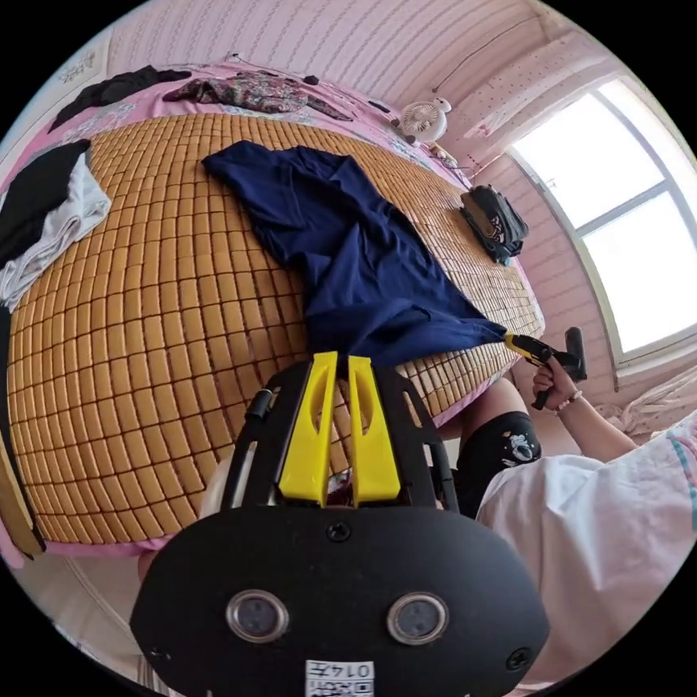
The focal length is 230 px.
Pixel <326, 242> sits 13.5 in from the camera.
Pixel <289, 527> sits 1.7 in from the camera.
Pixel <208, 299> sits 9.2 in from the camera.
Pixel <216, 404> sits 8.3 in from the camera.
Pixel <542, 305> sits 52.2 in from the camera.
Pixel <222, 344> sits 9.1 in from the camera.
